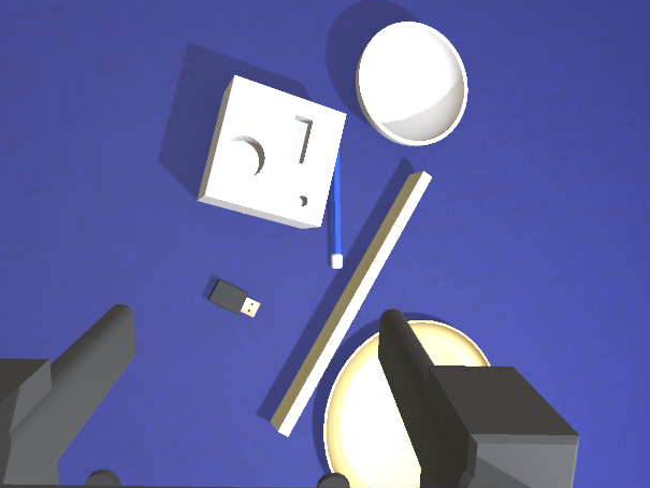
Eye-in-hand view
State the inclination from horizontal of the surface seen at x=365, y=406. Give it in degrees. 0
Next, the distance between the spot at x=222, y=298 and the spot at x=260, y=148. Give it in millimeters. 114
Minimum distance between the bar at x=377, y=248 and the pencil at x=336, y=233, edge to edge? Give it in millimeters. 14
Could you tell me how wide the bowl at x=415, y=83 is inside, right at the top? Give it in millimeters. 91
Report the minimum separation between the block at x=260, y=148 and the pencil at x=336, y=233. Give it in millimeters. 5
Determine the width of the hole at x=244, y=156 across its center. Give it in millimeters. 29
